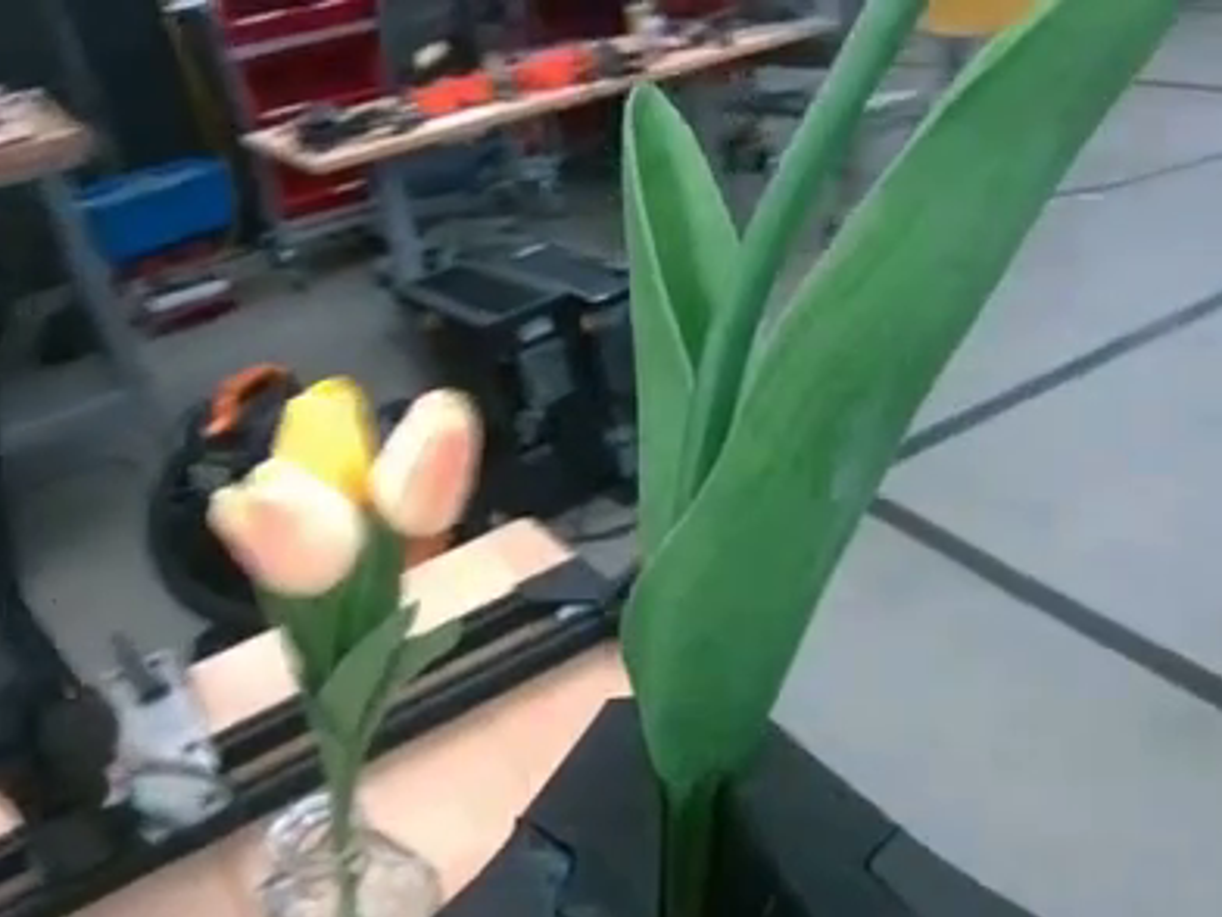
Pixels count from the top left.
[INFO] the cream tulip at pixel (425, 469) est. width: 3.1 centimetres
[INFO] the cream tulip at pixel (425, 469) distance from viewpoint: 32.0 centimetres
[INFO] longest extent of the cream tulip at pixel (425, 469): 4.9 centimetres
